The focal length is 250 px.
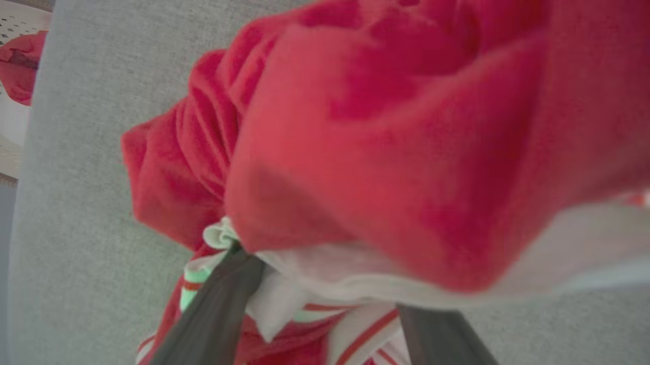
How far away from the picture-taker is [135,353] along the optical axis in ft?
0.419

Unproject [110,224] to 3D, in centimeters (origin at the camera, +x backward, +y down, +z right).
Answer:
(-12.1, 2.5, -10.6)

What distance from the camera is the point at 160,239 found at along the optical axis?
0.120 metres

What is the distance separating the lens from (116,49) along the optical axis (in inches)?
4.51

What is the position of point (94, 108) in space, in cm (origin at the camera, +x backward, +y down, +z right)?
(-11.8, -3.3, -11.2)

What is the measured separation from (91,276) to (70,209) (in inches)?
1.44

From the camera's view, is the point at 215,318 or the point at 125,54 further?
the point at 125,54

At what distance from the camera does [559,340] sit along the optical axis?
115 millimetres

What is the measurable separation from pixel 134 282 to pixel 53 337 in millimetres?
76

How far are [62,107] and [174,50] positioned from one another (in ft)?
0.226

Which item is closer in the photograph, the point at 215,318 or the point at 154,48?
the point at 215,318

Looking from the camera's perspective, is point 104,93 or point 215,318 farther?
point 104,93

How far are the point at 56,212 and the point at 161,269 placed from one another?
0.220 ft

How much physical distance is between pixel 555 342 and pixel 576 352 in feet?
0.050

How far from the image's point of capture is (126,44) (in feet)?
0.373

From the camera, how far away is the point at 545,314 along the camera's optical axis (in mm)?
114

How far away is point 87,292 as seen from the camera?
0.416 feet

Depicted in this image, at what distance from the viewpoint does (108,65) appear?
4.55 inches

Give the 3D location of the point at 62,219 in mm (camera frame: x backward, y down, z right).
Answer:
(-124, 23, -136)

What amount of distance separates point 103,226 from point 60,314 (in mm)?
66

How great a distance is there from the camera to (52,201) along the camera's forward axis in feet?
0.409
